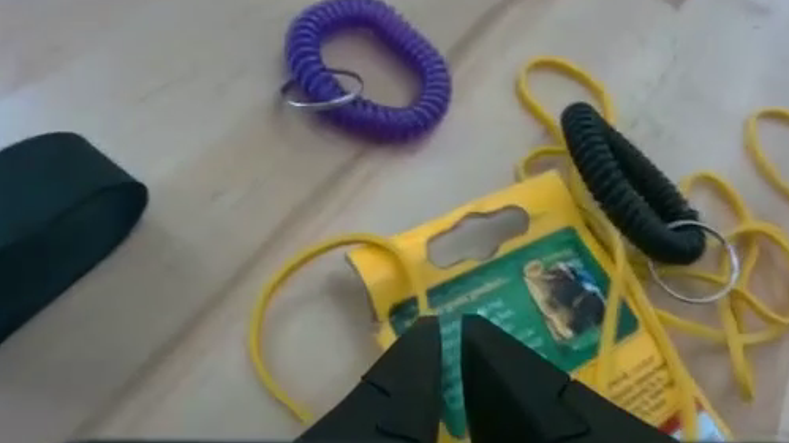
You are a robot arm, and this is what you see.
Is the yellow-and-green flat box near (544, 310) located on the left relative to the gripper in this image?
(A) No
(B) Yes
(A)
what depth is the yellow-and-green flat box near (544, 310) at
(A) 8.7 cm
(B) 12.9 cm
(B)
